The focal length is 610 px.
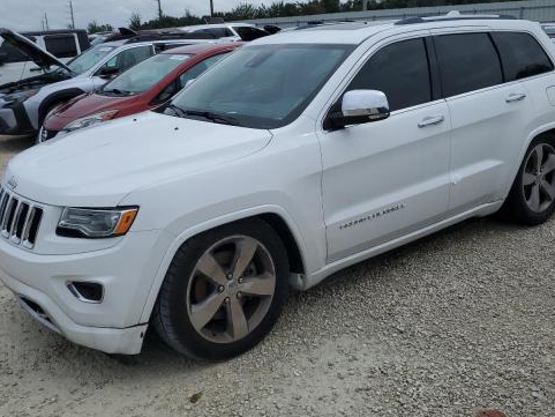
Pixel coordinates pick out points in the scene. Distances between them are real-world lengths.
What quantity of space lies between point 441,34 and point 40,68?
34.6ft

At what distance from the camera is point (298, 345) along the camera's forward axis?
348cm

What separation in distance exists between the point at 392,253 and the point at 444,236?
0.60 meters

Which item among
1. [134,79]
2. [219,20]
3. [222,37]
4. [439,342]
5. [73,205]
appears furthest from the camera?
[219,20]

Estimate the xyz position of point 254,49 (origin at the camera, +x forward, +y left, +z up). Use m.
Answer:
(4.46, 0.17, 1.18)

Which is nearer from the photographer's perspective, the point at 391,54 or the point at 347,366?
the point at 347,366

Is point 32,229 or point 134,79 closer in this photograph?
point 32,229

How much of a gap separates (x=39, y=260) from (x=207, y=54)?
536 centimetres

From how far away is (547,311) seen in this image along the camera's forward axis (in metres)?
3.71

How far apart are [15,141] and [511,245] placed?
951 centimetres

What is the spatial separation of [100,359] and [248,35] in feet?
49.5

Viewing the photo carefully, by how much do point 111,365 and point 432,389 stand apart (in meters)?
1.71

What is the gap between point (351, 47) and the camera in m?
3.81

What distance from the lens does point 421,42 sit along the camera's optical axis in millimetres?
4157

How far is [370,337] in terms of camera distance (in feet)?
11.6

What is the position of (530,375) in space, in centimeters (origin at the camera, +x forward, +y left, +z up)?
(310, -126, -84)

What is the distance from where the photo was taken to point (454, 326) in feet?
11.8

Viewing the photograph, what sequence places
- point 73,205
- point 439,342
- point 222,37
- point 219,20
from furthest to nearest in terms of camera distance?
1. point 219,20
2. point 222,37
3. point 439,342
4. point 73,205

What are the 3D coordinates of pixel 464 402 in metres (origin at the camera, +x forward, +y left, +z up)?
(2.93, -0.88, -0.91)

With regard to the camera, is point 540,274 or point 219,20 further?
point 219,20

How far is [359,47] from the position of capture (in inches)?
150

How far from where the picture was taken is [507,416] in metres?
2.82

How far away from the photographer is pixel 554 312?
3698 mm
